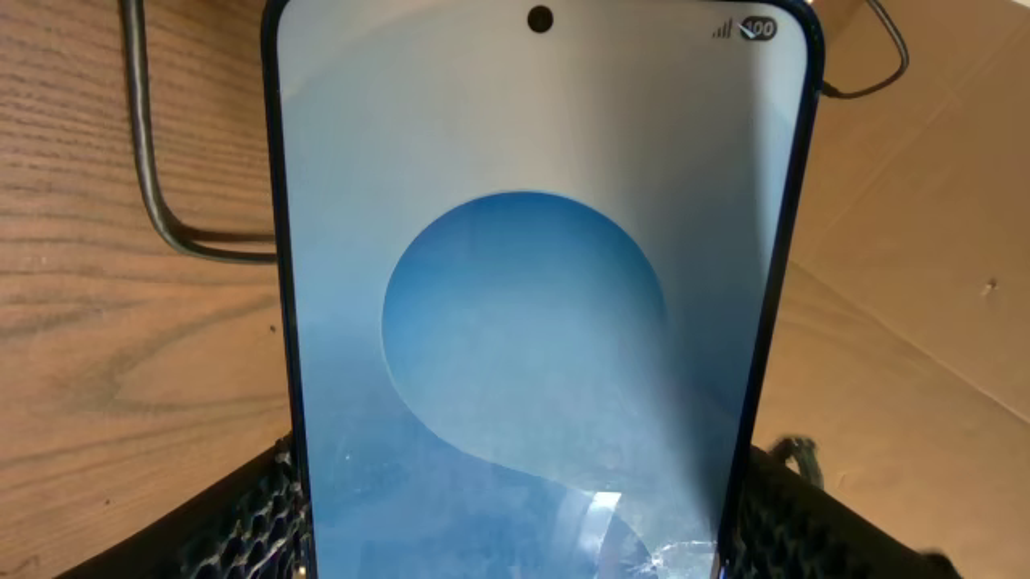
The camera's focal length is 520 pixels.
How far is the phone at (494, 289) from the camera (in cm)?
7.7
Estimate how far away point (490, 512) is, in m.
0.09
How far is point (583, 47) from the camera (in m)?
0.07
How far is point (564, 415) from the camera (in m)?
0.08
